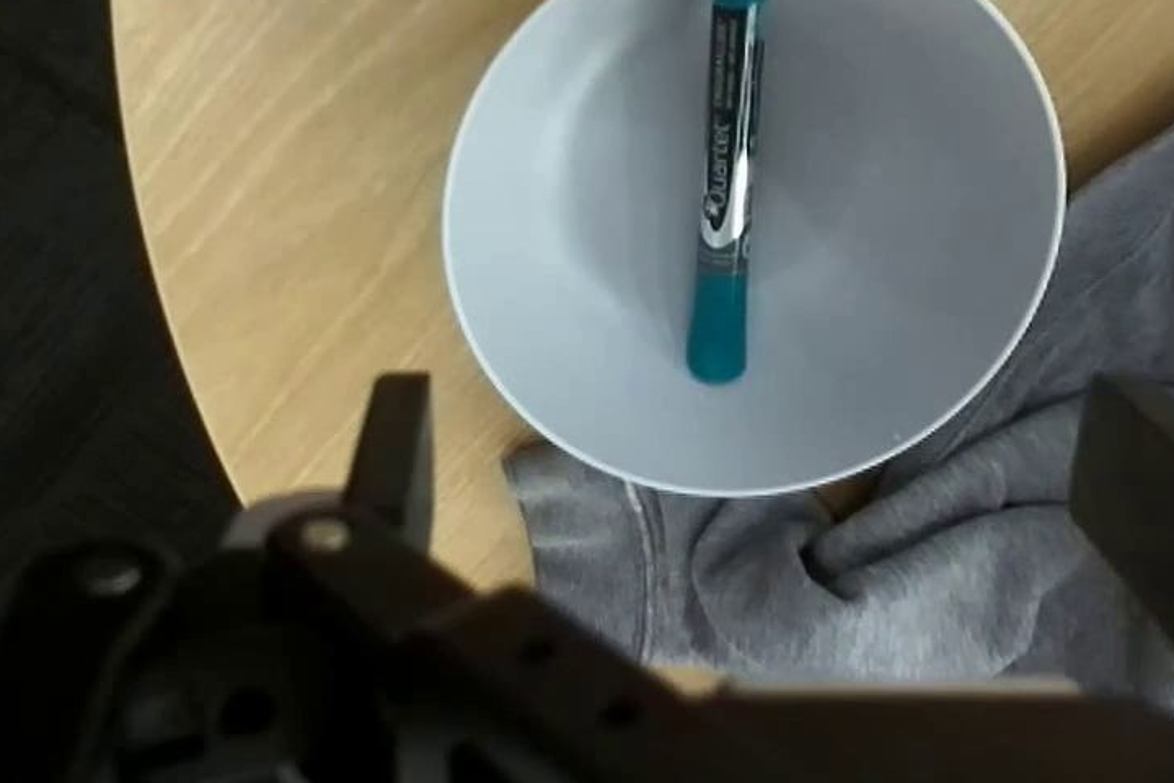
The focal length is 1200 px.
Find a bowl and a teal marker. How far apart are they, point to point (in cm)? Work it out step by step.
Bowl: at (912, 176), depth ≈ 37.2 cm
Teal marker: at (716, 353), depth ≈ 38.9 cm
Offset across the image ≈ 8.1 cm
Depth offset = 38.9 − 37.2 = 1.7 cm
Straight-line distance = √(offset across the image² + depth offset²) = √(8.1² + 1.7²) = 8.3 cm
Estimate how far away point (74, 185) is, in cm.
114.5
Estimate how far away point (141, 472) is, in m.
1.275
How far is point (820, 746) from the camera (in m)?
0.089
